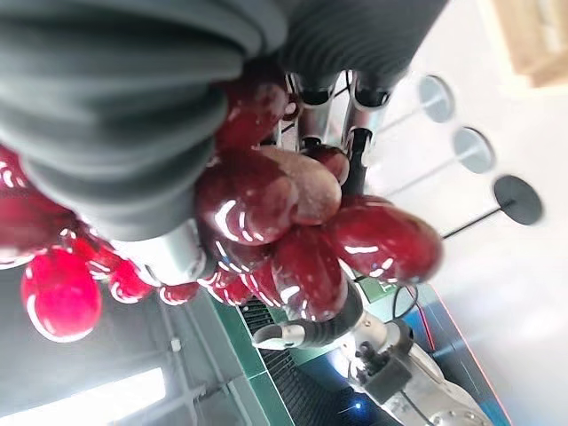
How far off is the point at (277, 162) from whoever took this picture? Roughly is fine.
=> around 8cm
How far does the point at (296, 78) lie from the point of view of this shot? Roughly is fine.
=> around 12cm
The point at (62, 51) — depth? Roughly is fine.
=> around 4cm
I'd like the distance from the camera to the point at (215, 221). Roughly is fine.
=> around 8cm
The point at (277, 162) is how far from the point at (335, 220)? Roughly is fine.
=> around 3cm
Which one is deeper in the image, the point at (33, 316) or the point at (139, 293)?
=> the point at (139, 293)
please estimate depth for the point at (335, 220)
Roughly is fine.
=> around 9cm
